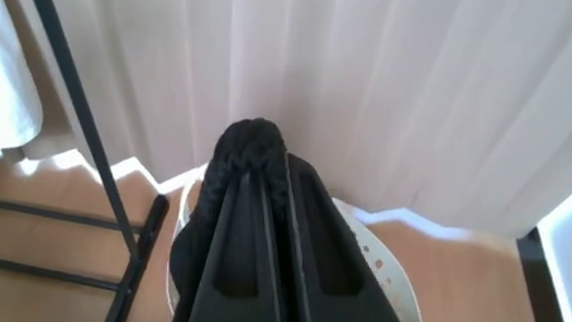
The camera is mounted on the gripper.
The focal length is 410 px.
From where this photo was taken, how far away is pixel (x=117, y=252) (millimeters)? about 997 mm
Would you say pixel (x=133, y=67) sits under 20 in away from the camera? no
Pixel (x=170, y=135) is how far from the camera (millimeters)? about 1001 mm
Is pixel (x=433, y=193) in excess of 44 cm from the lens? yes
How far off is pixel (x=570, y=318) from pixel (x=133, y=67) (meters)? about 1.072 m
